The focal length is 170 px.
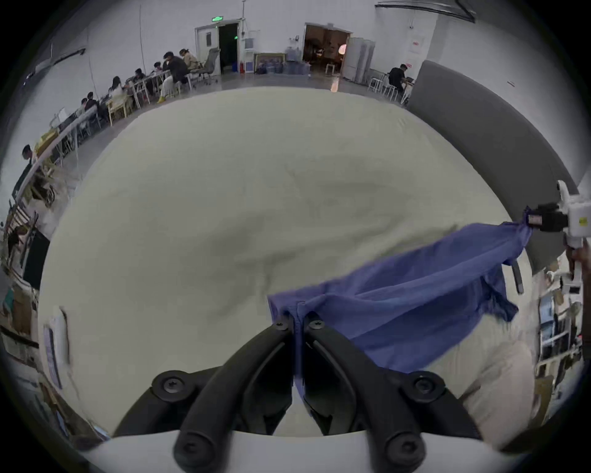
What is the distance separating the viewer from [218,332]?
176 mm

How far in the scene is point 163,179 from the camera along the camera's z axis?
0.301 meters

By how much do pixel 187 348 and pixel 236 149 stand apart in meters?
0.403

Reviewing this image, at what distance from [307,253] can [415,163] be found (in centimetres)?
47.4

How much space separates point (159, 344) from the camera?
0.497 ft

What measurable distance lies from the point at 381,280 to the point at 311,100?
821 millimetres

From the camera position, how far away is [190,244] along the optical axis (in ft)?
0.759

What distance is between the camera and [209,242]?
0.236 meters

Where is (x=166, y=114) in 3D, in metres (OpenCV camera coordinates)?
(-0.627, -0.598, 0.559)

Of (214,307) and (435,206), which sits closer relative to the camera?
(214,307)

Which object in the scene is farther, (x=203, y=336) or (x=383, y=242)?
(x=383, y=242)

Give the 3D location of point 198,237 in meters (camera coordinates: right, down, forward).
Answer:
(-0.146, 0.001, 0.238)

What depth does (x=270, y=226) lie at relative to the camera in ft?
0.854

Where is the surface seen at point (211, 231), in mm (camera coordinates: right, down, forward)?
(-128, -9, 246)

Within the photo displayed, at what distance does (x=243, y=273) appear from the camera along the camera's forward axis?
218mm

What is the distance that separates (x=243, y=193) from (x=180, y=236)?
0.129 meters

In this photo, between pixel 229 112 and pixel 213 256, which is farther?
pixel 229 112

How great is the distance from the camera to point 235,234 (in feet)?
0.811

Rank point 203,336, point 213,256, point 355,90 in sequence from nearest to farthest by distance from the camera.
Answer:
point 203,336 < point 213,256 < point 355,90

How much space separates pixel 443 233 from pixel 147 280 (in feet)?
1.813

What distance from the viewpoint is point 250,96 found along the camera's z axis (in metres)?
0.650

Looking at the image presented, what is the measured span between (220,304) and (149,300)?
0.112 m

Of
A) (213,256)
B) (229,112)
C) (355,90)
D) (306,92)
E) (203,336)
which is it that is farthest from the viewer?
(355,90)
